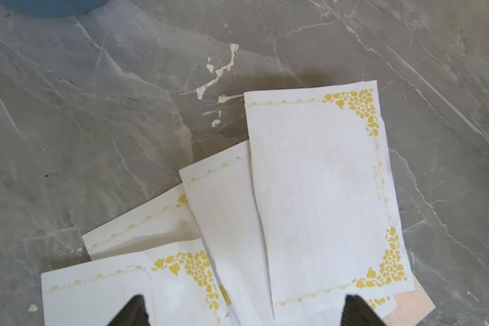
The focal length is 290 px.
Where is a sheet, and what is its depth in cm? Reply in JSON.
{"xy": [159, 222], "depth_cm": 19.5}
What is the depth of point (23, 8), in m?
0.200
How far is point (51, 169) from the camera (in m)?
0.189
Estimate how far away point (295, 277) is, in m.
0.194
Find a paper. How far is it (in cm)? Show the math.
Pixel: (324, 192)
Endpoints: (257, 207), (393, 185)
Span in the image = √((393 − 257)² + (207 − 185)²) = 138 px
Physical span ≈ 9.9 cm
Depth = focal length × physical span ÷ span in the image = 290 × 9.9 ÷ 138 = 20.8 cm
